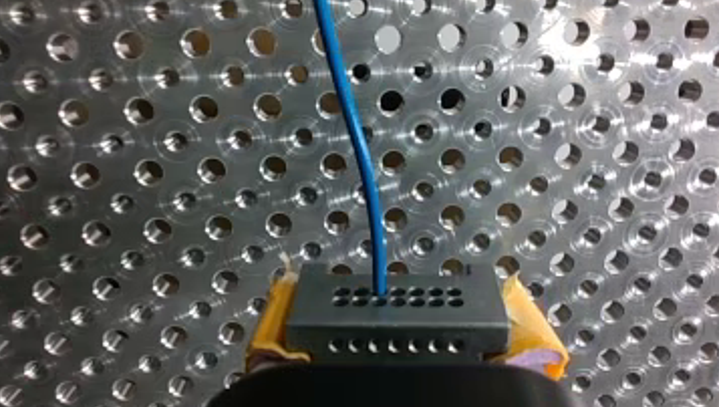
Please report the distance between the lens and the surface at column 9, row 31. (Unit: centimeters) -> 19.0 centimeters
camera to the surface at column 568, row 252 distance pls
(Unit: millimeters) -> 215 millimeters
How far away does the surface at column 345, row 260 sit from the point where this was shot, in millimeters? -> 214 millimeters
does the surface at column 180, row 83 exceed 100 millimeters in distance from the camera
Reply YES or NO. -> YES
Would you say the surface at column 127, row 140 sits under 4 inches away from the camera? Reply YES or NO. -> NO
